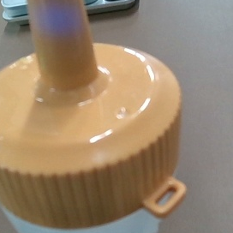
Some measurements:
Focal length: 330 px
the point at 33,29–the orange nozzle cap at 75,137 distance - 2.5cm
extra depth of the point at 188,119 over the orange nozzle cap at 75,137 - 25.7cm
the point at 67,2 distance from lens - 6.7cm
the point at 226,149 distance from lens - 29.2cm
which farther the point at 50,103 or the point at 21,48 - The point at 21,48
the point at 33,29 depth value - 7.1cm
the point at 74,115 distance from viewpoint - 7.1cm
